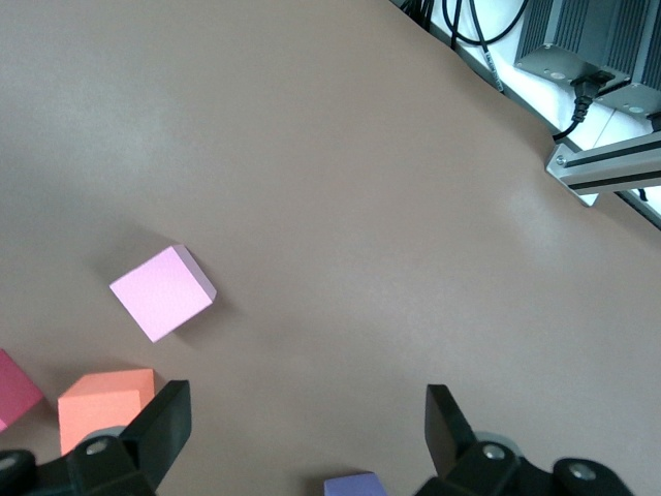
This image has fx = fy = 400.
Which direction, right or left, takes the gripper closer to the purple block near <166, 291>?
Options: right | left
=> left
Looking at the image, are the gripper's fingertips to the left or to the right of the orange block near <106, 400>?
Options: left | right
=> right
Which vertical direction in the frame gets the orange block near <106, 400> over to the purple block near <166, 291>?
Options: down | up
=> up
